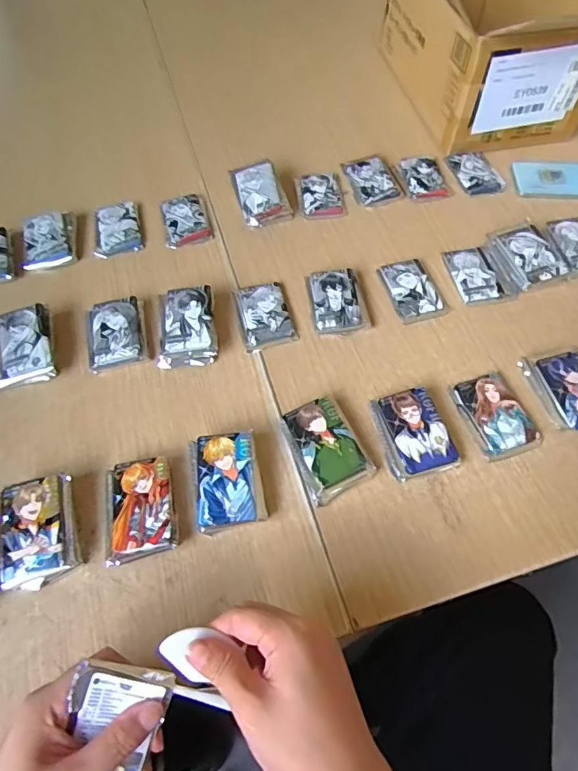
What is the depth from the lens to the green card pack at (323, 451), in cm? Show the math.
Edges: (295, 408), (345, 490)
Physical size parallel to the image plane ~ 9.7 cm
Apparent size = sqrt((345 - 295)**2 + (490 - 408)**2) = 96 px
Focal length ~ 480 px
Depth = focal length * physical size / apparent size = 480 * 9.7 / 96 = 48.5 cm
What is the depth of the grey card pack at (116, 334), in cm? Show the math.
Edges: (117, 299), (116, 367)
Physical size parallel to the image plane ~ 8.1 cm
Apparent size = sqrt((117 - 116)**2 + (367 - 299)**2) = 68 px
Depth = focal length * physical size / apparent size = 480 * 8.1 / 68 = 57.2 cm
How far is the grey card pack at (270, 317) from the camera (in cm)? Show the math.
Edges: (256, 285), (272, 345)
Physical size parallel to the image plane ~ 7.6 cm
Apparent size = sqrt((272 - 256)**2 + (345 - 285)**2) = 62 px
Depth = focal length * physical size / apparent size = 480 * 7.6 / 62 = 58.8 cm
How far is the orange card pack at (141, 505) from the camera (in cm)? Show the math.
Edges: (140, 460), (140, 558)
Physical size parallel to the image plane ~ 9.3 cm
Apparent size = 558 - 460 = 98 px
Depth = focal length * physical size / apparent size = 480 * 9.3 / 98 = 45.6 cm
